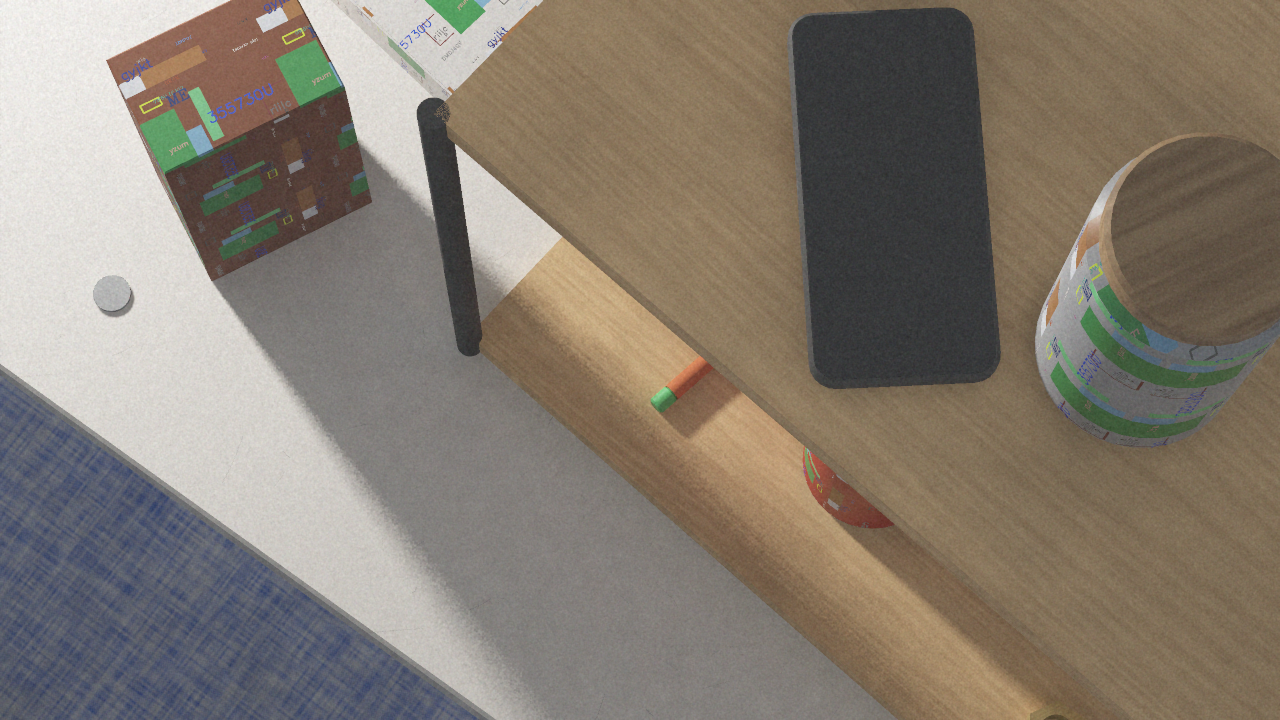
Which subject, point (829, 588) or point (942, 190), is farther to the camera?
point (829, 588)

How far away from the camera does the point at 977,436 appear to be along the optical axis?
1.135m

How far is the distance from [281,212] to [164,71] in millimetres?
128

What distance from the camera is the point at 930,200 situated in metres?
1.150

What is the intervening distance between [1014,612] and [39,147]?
2.039ft

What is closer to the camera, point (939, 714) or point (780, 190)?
point (780, 190)

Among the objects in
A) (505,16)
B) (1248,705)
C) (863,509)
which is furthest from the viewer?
(505,16)

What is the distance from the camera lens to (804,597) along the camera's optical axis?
1442mm

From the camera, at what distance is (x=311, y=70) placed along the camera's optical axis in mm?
1347

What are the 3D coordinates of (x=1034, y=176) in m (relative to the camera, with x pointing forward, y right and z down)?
(1.162, 0.151, -0.070)

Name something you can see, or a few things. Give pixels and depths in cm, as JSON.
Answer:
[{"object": "coin", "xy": [112, 293], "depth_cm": 149.1}, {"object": "phone", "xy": [892, 199], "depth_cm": 115.0}]

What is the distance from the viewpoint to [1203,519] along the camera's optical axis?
1.128 metres

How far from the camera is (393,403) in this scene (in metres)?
1.480

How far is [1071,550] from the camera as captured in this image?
1124 mm

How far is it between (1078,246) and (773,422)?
0.439 meters

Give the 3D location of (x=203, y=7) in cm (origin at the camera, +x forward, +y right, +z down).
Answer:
(153.3, -22.0, -17.8)

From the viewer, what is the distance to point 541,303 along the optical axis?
1.478m

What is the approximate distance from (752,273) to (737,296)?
1.1 centimetres
